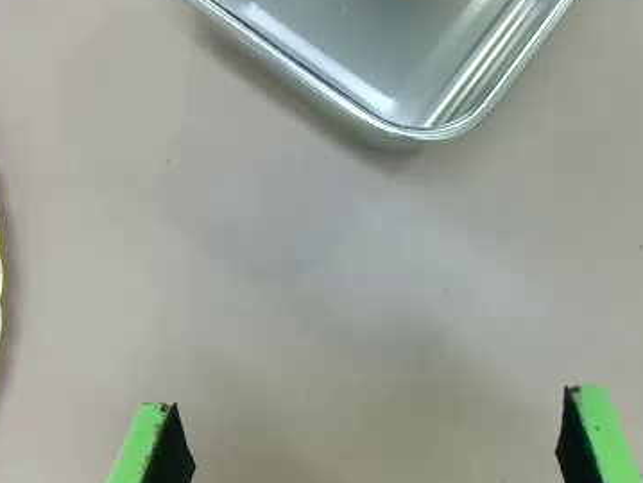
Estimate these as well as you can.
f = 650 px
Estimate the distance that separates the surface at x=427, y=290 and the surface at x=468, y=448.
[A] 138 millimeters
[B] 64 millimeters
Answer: [B]
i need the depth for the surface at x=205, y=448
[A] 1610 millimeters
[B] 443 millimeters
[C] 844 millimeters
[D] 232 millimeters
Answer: [D]
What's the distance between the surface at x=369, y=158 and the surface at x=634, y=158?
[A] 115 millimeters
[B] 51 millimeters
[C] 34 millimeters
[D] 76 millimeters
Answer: [A]
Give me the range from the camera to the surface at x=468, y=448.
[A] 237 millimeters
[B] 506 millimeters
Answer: [A]
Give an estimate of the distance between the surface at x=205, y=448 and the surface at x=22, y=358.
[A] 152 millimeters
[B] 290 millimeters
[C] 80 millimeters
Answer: [C]
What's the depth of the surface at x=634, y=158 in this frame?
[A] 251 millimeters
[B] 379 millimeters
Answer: [A]
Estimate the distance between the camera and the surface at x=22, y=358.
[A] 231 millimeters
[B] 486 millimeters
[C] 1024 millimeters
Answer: [A]
